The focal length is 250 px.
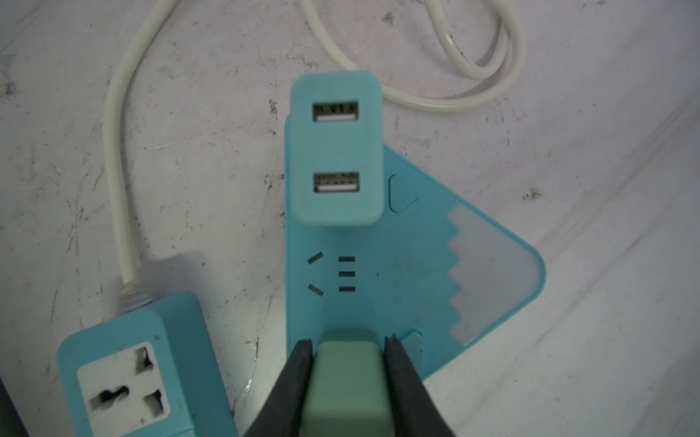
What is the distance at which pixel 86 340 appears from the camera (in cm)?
11.3

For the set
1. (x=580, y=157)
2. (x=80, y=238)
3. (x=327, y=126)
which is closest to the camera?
(x=327, y=126)

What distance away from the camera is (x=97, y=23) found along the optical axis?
5.98 inches

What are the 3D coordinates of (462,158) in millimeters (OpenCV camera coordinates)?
(76, -32, 161)

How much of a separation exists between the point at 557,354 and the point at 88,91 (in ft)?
1.080

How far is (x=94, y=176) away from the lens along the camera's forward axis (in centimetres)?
14.6

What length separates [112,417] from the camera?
0.365 feet

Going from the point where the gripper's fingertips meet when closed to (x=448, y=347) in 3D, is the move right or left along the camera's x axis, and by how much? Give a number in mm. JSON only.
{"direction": "right", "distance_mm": 47}

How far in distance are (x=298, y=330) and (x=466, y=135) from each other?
0.489ft

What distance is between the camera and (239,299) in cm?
14.7

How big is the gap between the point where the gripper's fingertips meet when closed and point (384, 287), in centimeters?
3.1

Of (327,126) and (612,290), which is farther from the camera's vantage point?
(612,290)

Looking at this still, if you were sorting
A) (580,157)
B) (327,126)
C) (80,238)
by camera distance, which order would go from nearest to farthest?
(327,126), (80,238), (580,157)

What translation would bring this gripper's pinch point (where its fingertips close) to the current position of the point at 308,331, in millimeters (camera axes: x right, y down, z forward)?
(-16, 1, 18)

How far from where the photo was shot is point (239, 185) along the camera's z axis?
0.151m

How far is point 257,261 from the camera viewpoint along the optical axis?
0.149 m

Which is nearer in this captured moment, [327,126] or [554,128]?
[327,126]

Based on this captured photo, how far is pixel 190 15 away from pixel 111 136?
86mm

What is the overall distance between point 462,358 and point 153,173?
0.710ft

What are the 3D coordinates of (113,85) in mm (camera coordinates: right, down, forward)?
(-138, -71, 147)

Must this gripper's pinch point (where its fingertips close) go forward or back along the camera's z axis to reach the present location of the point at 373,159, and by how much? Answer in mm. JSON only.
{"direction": "back", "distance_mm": 28}

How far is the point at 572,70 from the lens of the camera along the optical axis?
0.170m

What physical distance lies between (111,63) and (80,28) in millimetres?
29

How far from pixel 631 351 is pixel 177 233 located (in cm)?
29.6

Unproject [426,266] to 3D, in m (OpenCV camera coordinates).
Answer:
(0.037, 0.023, 0.111)

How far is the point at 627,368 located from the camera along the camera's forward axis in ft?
0.523
